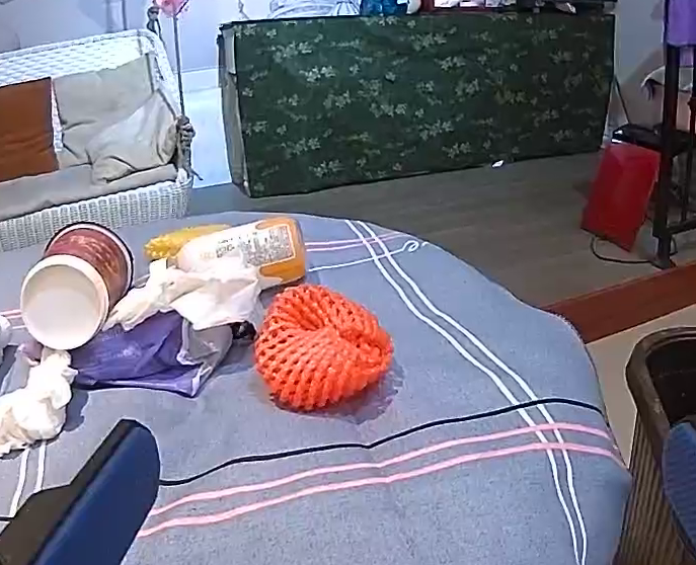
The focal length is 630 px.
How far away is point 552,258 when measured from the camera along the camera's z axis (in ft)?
5.951

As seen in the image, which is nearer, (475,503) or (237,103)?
(475,503)

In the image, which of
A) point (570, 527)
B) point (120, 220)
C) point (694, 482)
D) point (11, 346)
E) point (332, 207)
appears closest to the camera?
point (694, 482)

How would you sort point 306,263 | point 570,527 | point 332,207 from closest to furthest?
point 570,527 < point 306,263 < point 332,207

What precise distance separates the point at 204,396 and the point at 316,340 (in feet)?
0.288

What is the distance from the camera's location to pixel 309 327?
420 mm

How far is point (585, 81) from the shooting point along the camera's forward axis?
9.372 ft

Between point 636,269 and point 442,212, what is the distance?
0.804m

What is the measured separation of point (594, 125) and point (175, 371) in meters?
2.997

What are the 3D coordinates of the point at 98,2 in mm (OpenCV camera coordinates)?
(-1149, -1226, 2442)

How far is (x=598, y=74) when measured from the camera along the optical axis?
286.5 cm

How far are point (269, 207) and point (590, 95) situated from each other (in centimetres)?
170.4

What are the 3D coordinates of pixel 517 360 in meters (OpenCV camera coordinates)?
(0.113, 0.053, 0.406)

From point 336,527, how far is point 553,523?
10.8 cm

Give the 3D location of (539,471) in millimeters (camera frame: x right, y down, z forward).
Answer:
(100, 102, 312)

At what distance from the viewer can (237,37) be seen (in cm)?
233.8

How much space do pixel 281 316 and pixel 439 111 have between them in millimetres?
2439

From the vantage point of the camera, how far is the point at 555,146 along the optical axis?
2.916m

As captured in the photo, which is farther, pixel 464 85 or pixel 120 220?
pixel 464 85

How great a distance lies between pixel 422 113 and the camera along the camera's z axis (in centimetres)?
265.9

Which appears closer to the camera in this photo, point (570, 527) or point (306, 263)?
point (570, 527)

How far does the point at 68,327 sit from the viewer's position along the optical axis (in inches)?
15.91

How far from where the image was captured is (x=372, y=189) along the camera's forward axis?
2.588 m
